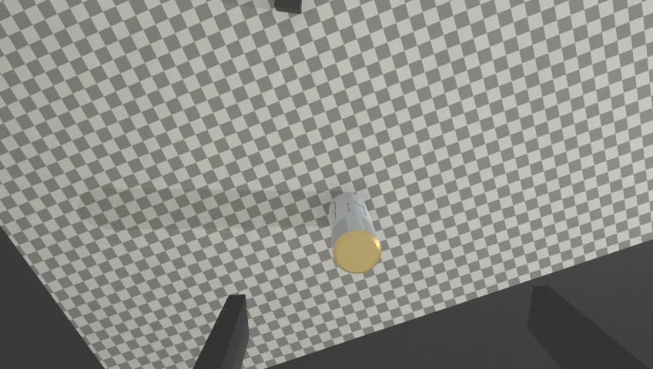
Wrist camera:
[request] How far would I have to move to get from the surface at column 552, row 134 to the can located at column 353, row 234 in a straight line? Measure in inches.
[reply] 12.8 inches
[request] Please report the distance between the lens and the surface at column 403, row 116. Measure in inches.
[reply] 18.3 inches
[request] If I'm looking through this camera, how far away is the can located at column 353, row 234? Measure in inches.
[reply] 14.4 inches
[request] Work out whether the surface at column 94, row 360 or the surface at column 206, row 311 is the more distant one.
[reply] the surface at column 94, row 360
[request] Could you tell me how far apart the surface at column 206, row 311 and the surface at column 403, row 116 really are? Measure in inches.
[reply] 16.5 inches
